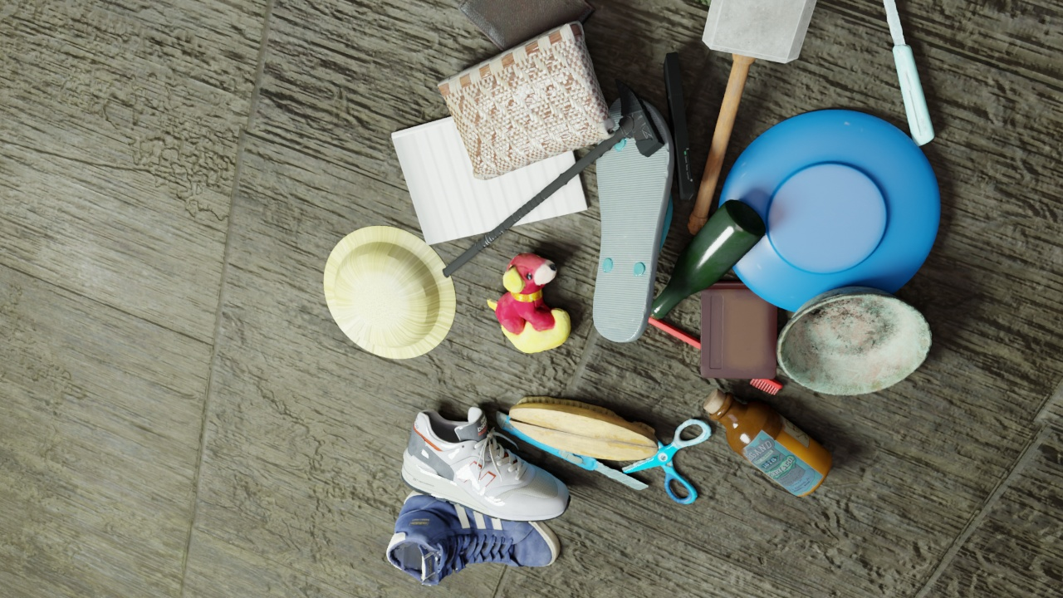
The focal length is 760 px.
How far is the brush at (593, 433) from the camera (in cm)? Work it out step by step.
Edges: (508, 411), (658, 447)
True size across the view ≈ 19.6 cm
Size in pixels = sqrt((658 - 508)^2 + (447 - 411)^2) = 154 px
Depth = focal length * true size / size in pixels = 760 * 19.6 / 154 = 96.7 cm
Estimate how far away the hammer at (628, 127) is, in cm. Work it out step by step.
Edges: (627, 84), (448, 276)
True size across the view ≈ 30.1 cm
Size in pixels = sqrt((627 - 448)^2 + (276 - 84)^2) = 262 px
Depth = focal length * true size / size in pixels = 760 * 30.1 / 262 = 87.3 cm
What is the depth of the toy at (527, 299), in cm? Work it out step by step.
Edges: (528, 252), (528, 353)
True size across the view ≈ 12.3 cm
Size in pixels = 353 - 252 = 101 px
Depth = focal length * true size / size in pixels = 760 * 12.3 / 101 = 92.6 cm
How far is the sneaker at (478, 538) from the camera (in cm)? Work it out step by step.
Edges: (395, 521), (555, 561)
True size across the view ≈ 22.5 cm
Size in pixels = sqrt((555 - 395)^2 + (561 - 521)^2) = 165 px
Depth = focal length * true size / size in pixels = 760 * 22.5 / 165 = 103.6 cm
